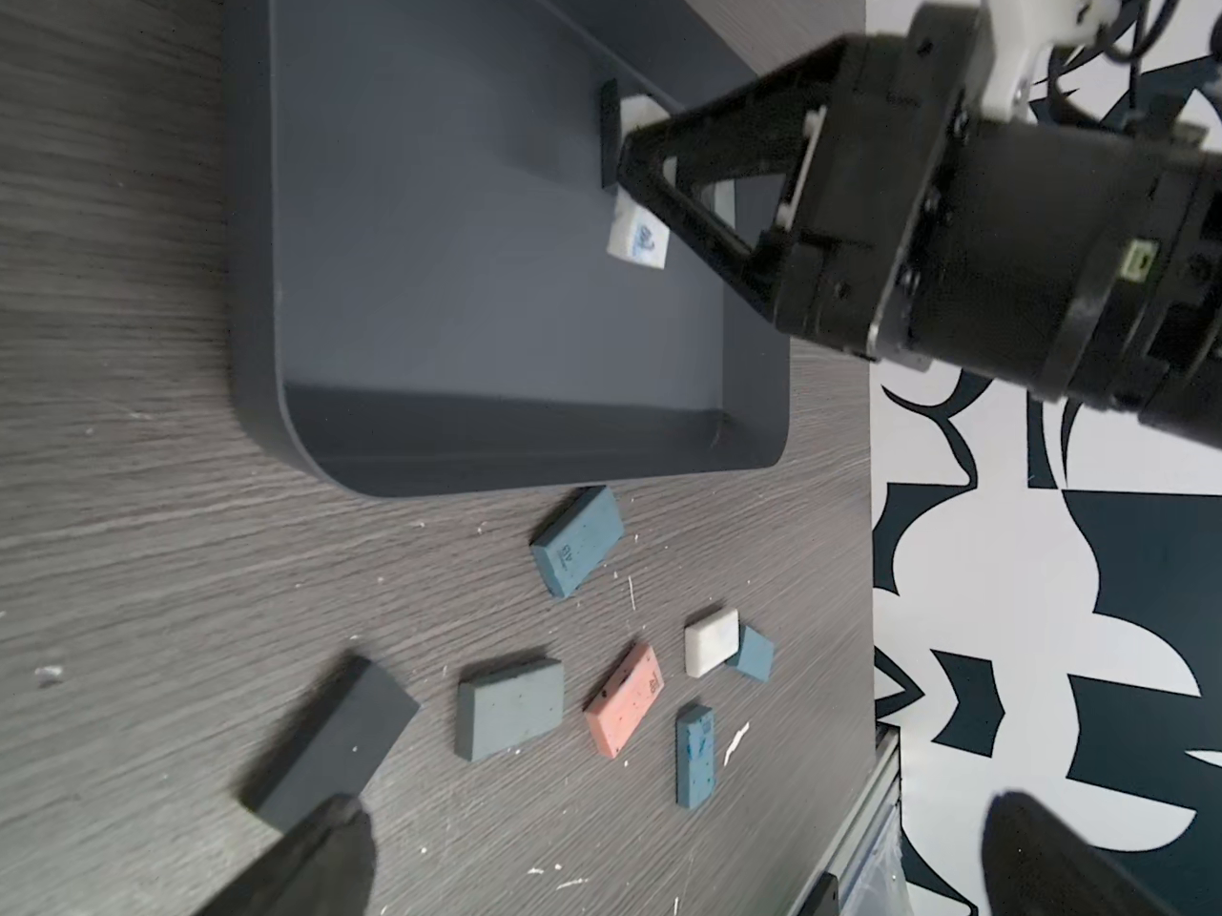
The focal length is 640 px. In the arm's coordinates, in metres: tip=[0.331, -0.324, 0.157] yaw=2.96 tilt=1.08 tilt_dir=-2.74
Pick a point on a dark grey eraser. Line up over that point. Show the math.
Dark grey eraser: at (359, 714)
Going straight down, the gripper lands at: (230, 688)
Gap right in the picture ≈ 0.032 m
Gap up in the picture ≈ -0.012 m
Picture right, in the arm's axes = (cos(yaw), sin(yaw)) = (cos(2.96), sin(2.96)) = (-0.984, 0.181)
Picture up, in the arm's axes = (-sin(yaw), cos(yaw)) = (-0.181, -0.984)
Move = gap right · picture right + gap up · picture up = 0.032 · (-0.984, 0.181) + (-0.012) · (-0.181, -0.984) = (-0.029, 0.018) m
New position = tip + move = (0.331, -0.324) + (-0.029, 0.018) = (0.302, -0.306) m
Length of the move = √((-0.029)² + 0.018²) = 0.034 m
Lined up before the move (within 0.02 m)? 0.034 ≥ 0.02, so no
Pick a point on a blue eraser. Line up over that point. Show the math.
Blue eraser: at (582, 534)
Going straight down, the gripper lands at: (230, 688)
Gap right in the picture ≈ 0.127 m
Gap up in the picture ≈ 0.033 m
Picture right, in the arm's axes = (cos(yaw), sin(yaw)) = (cos(2.96), sin(2.96)) = (-0.984, 0.181)
Picture up, in the arm's axes = (-sin(yaw), cos(yaw)) = (-0.181, -0.984)
Move = gap right · picture right + gap up · picture up = 0.127 · (-0.984, 0.181) + 0.033 · (-0.181, -0.984) = (-0.131, -0.009) m
New position = tip + move = (0.331, -0.324) + (-0.131, -0.009) = (0.200, -0.333) m
Length of the move = √((-0.131)² + (-0.009)²) = 0.131 m
Lined up before the move (within 0.02 m)? 0.131 ≥ 0.02, so no
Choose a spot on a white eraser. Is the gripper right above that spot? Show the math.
White eraser: at (709, 634)
Going straight down, the gripper lands at: (230, 688)
Gap right in the picture ≈ 0.241 m
Gap up in the picture ≈ -0.025 m (as if seen from straight overhead; perspective puts the point's pixel above the landing spot)
Picture right, in the arm's axes = (cos(yaw), sin(yaw)) = (cos(2.96), sin(2.96)) = (-0.984, 0.181)
Picture up, in the arm's axes = (-sin(yaw), cos(yaw)) = (-0.181, -0.984)
Move = gap right · picture right + gap up · picture up = 0.241 · (-0.984, 0.181) + (-0.025) · (-0.181, -0.984) = (-0.233, 0.068) m
New position = tip + move = (0.331, -0.324) + (-0.233, 0.068) = (0.098, -0.256) m
Length of the move = √((-0.233)² + 0.068²) = 0.243 m
Lined up (within 0.02 m)? 0.243 ≥ 0.02, so no
